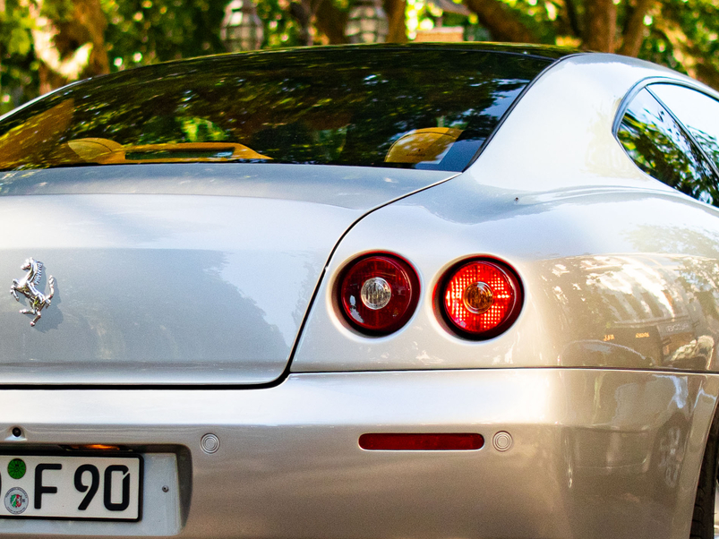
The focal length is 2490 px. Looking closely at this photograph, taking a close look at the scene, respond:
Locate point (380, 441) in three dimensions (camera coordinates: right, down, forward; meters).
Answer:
(0.04, 0.30, 4.29)

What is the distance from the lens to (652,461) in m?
4.58

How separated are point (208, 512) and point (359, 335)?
1.34 feet

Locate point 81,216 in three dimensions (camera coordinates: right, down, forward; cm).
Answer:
(-51, -10, 462)

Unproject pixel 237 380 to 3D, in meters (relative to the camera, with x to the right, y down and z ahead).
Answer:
(-0.21, 0.20, 4.40)

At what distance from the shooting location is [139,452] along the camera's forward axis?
14.5 ft

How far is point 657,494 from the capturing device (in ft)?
15.1

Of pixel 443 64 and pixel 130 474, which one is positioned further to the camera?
pixel 443 64

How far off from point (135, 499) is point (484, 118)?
3.63ft

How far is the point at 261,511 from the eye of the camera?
4.33 meters

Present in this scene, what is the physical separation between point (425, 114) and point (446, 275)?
73 centimetres

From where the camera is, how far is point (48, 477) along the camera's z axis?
4472mm

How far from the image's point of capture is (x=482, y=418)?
429 cm

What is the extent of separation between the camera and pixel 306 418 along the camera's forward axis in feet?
14.2

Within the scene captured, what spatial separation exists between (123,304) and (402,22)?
18.4 m

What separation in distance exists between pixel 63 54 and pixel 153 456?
41.6 ft

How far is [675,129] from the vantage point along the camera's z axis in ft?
18.4

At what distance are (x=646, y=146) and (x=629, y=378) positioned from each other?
3.12 feet

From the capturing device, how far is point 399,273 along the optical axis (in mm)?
4399
